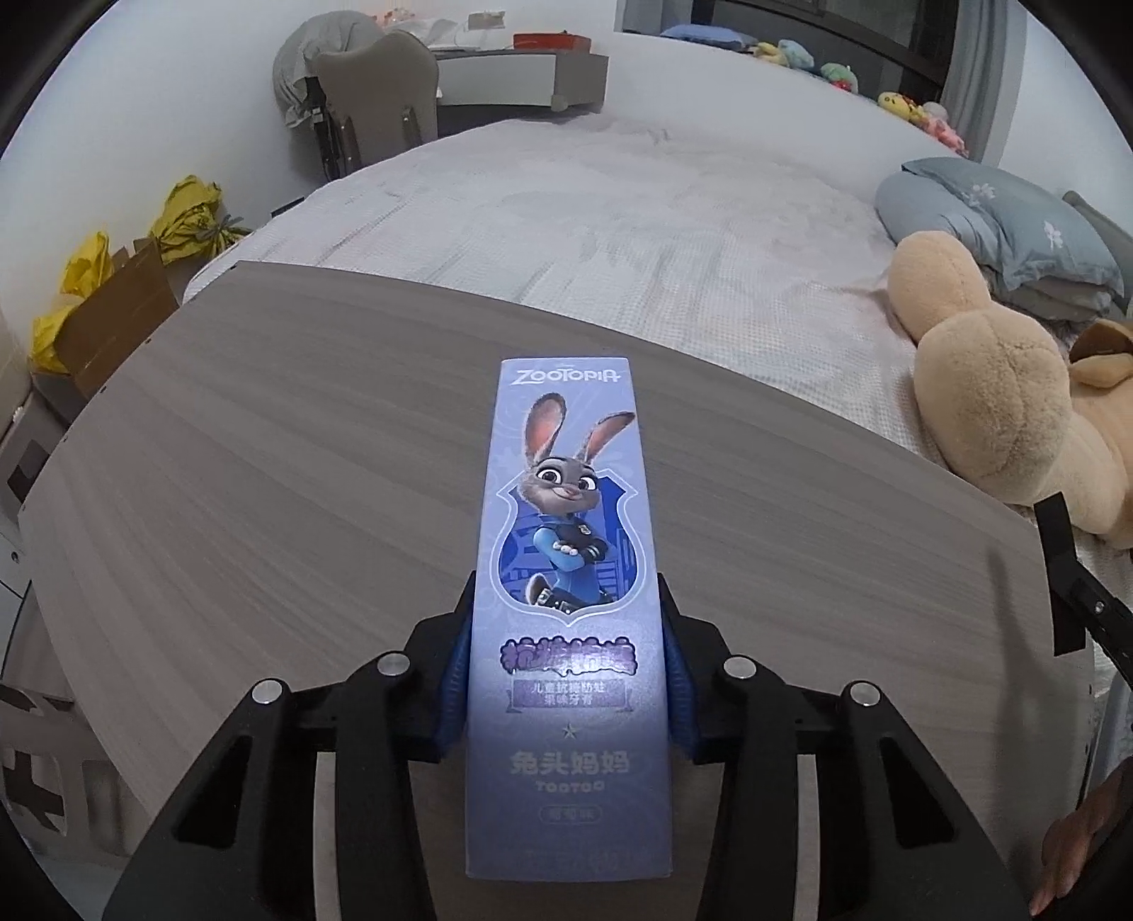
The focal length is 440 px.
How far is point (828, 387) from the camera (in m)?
0.362
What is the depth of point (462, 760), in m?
0.105
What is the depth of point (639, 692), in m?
0.085
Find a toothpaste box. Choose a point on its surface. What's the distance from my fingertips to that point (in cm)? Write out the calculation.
Where the fingertips would meet: pixel (566, 587), depth ~ 13.1 cm
Toothpaste box: pixel (568, 720), depth ~ 8.1 cm
Forward = object depth - fingertip depth = 8.1 - 13.1 = -5.0 cm
Right of the fingertips ~ 0.0 cm
Down from the fingertips ~ 1.7 cm
Straight-line distance = sqrt(forward**2 + right**2 + down**2) = sqrt((-5.0)**2 + 0.0**2 + 1.7**2) = 5.3 cm
